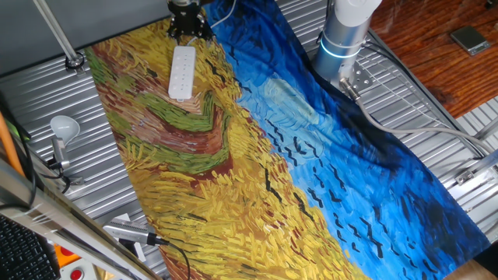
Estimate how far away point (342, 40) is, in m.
1.02
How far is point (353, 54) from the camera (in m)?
1.08
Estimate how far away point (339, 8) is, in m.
0.94
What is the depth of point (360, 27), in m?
0.98
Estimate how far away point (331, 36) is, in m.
1.04
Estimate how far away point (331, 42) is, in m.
1.05
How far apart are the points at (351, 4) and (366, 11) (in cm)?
4.3
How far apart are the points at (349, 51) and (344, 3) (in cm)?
17.9
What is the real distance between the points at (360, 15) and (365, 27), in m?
0.07
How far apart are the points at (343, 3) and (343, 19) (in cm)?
5.3
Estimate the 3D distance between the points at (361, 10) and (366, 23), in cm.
6.9
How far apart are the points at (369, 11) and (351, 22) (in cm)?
5.9
